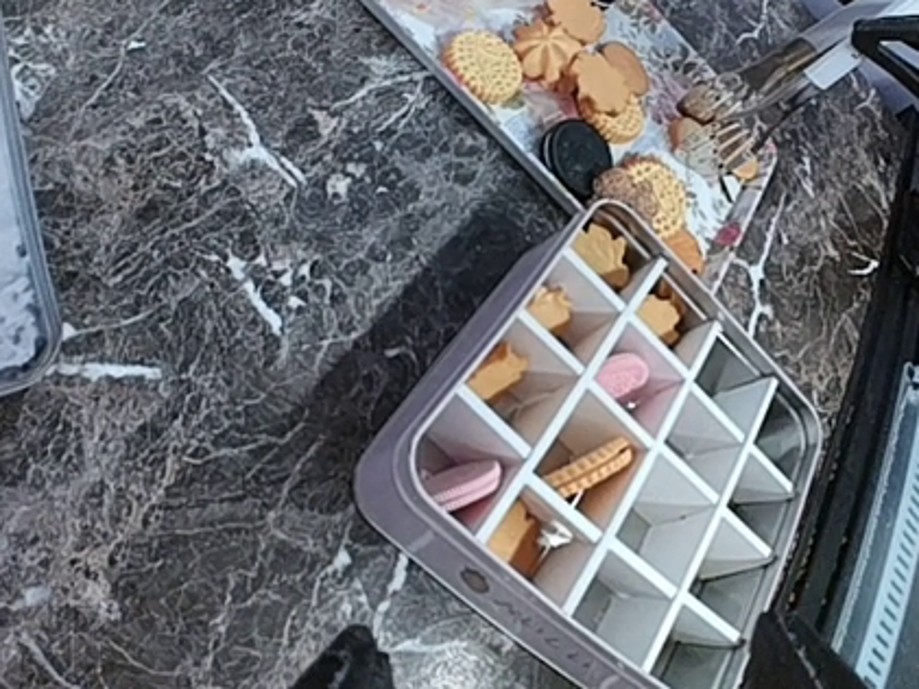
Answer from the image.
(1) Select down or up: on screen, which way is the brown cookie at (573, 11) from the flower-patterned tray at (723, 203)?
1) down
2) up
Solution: 2
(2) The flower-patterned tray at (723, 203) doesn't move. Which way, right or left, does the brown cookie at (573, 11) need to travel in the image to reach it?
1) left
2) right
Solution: 2
